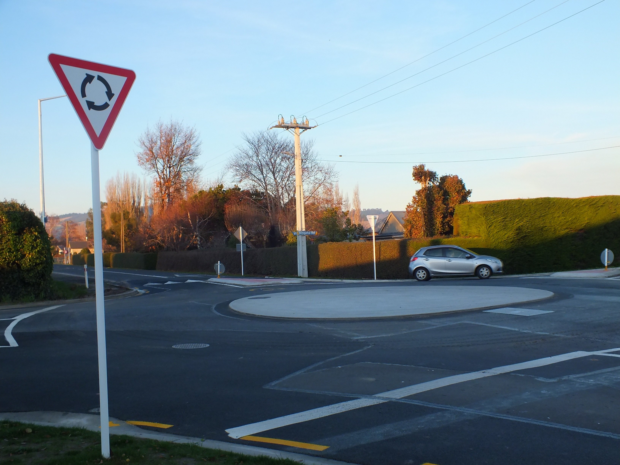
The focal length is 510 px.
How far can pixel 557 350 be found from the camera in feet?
26.1

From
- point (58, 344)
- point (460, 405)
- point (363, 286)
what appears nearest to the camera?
point (460, 405)

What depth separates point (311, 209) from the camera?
50156 mm

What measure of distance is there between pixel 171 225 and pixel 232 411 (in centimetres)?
4948

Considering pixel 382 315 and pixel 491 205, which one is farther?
pixel 491 205

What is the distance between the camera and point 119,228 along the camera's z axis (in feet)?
237

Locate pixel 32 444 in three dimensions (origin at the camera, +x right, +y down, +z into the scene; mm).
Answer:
(-2451, 1875, 4527)

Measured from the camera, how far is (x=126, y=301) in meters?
19.4

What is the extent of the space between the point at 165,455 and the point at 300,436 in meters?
1.25

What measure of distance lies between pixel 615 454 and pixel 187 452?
138 inches

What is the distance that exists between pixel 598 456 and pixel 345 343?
5.37 metres

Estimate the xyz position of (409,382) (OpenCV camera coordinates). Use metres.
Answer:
(1.27, 1.91, 6.54)

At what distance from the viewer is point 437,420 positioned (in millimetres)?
5117

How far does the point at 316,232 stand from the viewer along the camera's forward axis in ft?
147

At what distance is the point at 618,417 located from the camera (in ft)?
16.5

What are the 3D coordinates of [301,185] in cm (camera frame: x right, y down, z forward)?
(-52, -299, 3281)

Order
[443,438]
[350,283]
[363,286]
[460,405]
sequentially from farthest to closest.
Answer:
[350,283] > [363,286] > [460,405] > [443,438]

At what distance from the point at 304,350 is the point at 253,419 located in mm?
3480

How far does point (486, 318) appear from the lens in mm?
10977

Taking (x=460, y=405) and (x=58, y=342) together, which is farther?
(x=58, y=342)

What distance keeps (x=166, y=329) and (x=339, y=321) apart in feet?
13.3

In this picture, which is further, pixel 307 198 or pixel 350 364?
pixel 307 198

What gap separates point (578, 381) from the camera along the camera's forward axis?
20.6 feet
